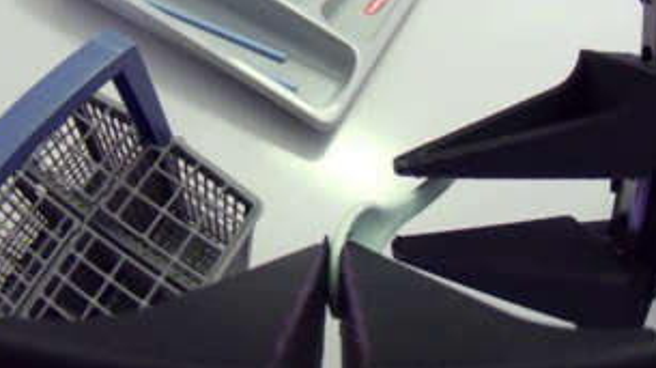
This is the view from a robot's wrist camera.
Prompt: What depth does the camera see the surface at (207, 134) at? Answer in a sentence.
Response: The z-distance from the camera to the surface at (207, 134) is 39.5 cm.

Prompt: Tell me how far it is between the basket @ (80, 259) and the surface at (252, 31). Answer in a sentence.
Response: The Euclidean distance from the basket @ (80, 259) to the surface at (252, 31) measures 29.5 cm.

Prompt: Determine the distance from the surface at (59, 59) to the surface at (297, 87). Answer in a sentence.
Response: The actual distance between the surface at (59, 59) and the surface at (297, 87) is close to 23.0 cm.

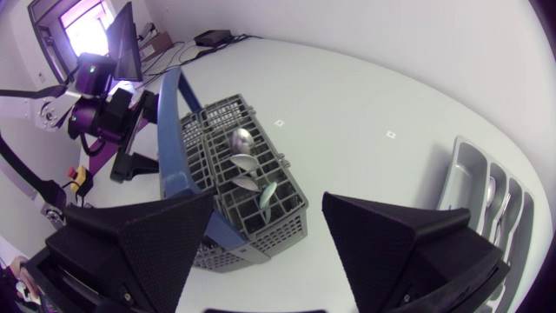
Prompt: What depth does the camera see the basket @ (234, 183) at? Answer in a sentence.
Response: The z-distance from the camera to the basket @ (234, 183) is 19.6 cm.

Prompt: Tell me how far it is between the basket @ (234, 183) and the surface at (256, 19). Answer in a sentence.
Response: The Euclidean distance from the basket @ (234, 183) to the surface at (256, 19) measures 83.3 cm.

Prompt: Determine the distance from the surface at (294, 81) to the surface at (307, 195). Answer in a sentence.
Response: The actual distance between the surface at (294, 81) and the surface at (307, 195) is close to 33.3 cm.

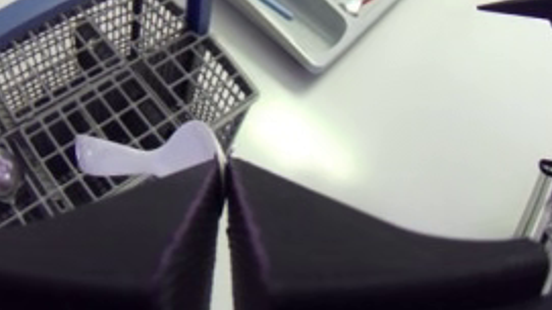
Prompt: What depth does the camera see the surface at (359, 5) at? Answer in a sentence.
Response: The z-distance from the camera to the surface at (359, 5) is 56.2 cm.

Prompt: Tell me how far it is between the surface at (379, 88) and the surface at (129, 62). Answer in a sentence.
Response: The Euclidean distance from the surface at (379, 88) to the surface at (129, 62) measures 30.5 cm.

Prompt: Determine the distance from the surface at (548, 9) to the surface at (436, 58). Answer in a sentence.
Response: The actual distance between the surface at (548, 9) and the surface at (436, 58) is close to 27.6 cm.

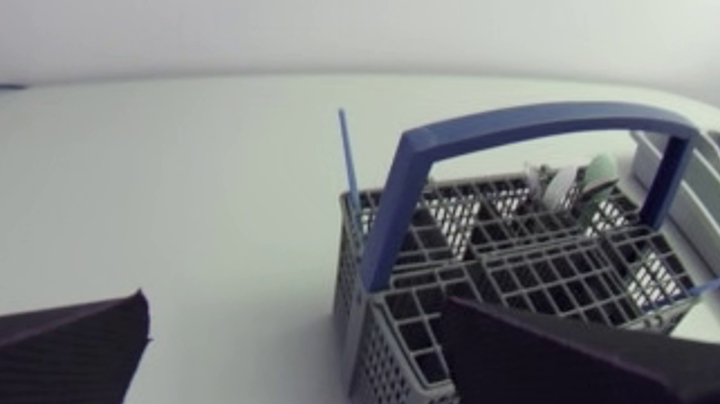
Prompt: What depth does the camera see the surface at (93, 393) at? Answer in a sentence.
Response: The z-distance from the camera to the surface at (93, 393) is 7.5 cm.

Prompt: Tell me how far it is between the grey plastic blue-handled cutlery basket @ (386, 351) and the surface at (597, 122). Answer in a sentence.
Response: The Euclidean distance from the grey plastic blue-handled cutlery basket @ (386, 351) to the surface at (597, 122) measures 16.4 cm.

Prompt: Determine the distance from the surface at (93, 393) to the surface at (582, 304). Answer in a sentence.
Response: The actual distance between the surface at (93, 393) and the surface at (582, 304) is close to 27.4 cm.

